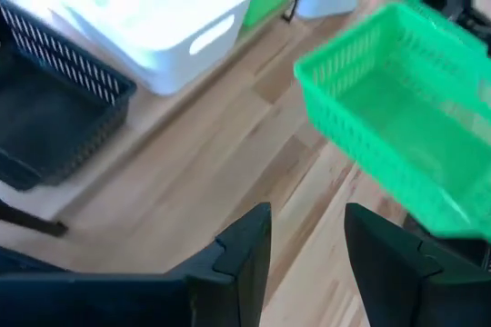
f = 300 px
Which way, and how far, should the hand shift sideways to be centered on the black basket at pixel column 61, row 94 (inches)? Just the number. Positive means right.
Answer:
-9
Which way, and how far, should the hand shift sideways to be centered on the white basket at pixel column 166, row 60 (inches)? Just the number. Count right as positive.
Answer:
-5
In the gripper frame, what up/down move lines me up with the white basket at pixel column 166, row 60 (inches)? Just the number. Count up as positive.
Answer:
2
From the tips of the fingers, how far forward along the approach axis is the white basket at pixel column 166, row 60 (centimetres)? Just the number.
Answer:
17
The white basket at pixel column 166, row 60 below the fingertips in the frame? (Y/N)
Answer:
N
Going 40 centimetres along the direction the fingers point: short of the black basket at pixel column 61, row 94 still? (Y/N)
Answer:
N
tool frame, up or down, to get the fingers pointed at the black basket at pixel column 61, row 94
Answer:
up
